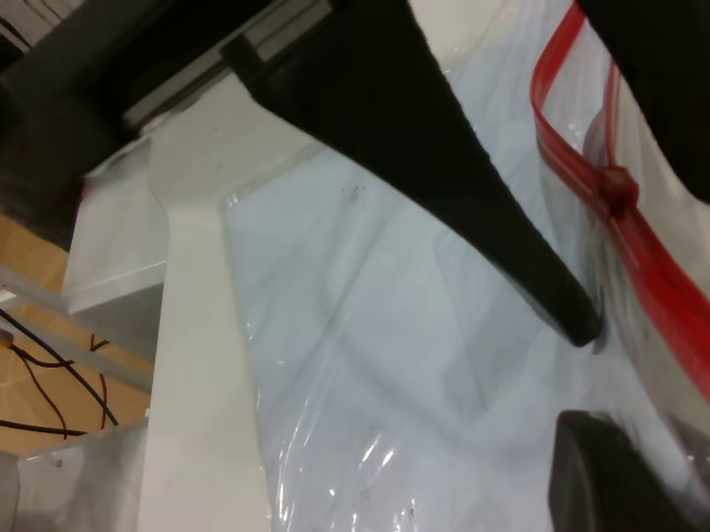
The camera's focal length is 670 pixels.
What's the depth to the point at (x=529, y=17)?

Roughly 13.6 inches.

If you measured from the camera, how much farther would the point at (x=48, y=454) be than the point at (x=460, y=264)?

Roughly 19.6 inches.

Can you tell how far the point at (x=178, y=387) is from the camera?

Roughly 13.9 inches.

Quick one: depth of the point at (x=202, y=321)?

Roughly 14.4 inches.

